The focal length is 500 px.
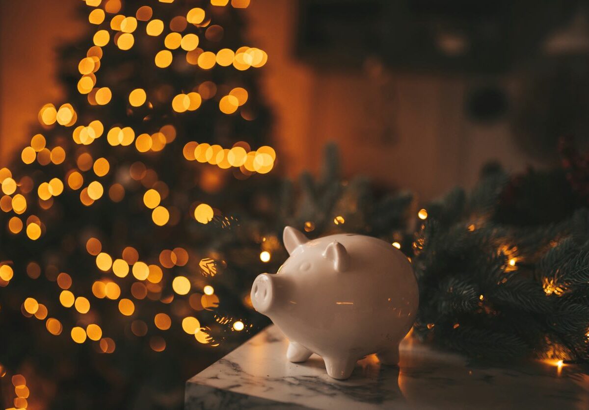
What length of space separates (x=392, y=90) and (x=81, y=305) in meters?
2.60

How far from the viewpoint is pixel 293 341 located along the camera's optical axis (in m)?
0.58

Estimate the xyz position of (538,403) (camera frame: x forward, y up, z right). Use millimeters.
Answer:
(522, -208, 254)

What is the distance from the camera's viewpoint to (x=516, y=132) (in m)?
3.07

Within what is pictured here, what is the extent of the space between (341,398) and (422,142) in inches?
120

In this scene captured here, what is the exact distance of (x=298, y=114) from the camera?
11.6 feet

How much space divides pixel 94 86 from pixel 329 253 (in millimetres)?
1110

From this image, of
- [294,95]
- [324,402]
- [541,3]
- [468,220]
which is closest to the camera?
[324,402]

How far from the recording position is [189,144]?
1.45 m

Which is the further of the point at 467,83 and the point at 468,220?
the point at 467,83

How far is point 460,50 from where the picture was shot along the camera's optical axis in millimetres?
2959

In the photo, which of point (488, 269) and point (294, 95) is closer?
point (488, 269)

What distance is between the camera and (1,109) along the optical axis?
183 cm

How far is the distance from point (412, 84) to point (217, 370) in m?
3.11

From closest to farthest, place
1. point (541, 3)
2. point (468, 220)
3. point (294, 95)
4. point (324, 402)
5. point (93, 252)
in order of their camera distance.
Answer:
point (324, 402)
point (468, 220)
point (93, 252)
point (541, 3)
point (294, 95)

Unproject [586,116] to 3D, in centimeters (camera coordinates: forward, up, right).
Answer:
(280, 50, 164)

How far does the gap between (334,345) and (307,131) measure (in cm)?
322

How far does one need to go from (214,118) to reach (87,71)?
373 millimetres

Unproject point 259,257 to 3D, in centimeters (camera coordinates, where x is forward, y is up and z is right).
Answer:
(79, -8, -6)

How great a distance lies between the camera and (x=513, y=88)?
3.06 meters

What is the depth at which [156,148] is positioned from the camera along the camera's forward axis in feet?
4.59

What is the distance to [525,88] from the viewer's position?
3021 millimetres

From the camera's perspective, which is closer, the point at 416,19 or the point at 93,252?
the point at 93,252
